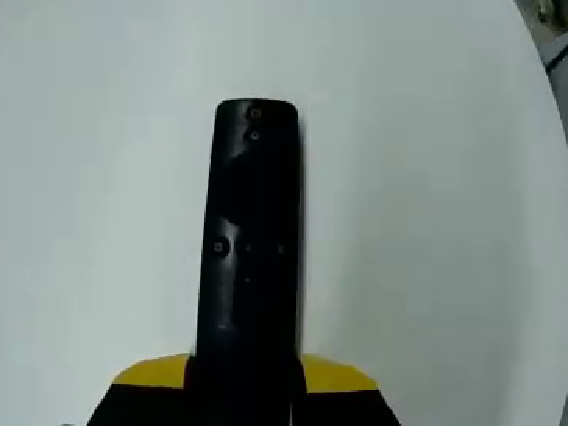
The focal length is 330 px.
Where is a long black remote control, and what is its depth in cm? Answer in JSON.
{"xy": [242, 372], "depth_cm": 10.2}
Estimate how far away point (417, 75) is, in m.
0.17
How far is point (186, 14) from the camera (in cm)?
18.7
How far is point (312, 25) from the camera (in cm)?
18.1
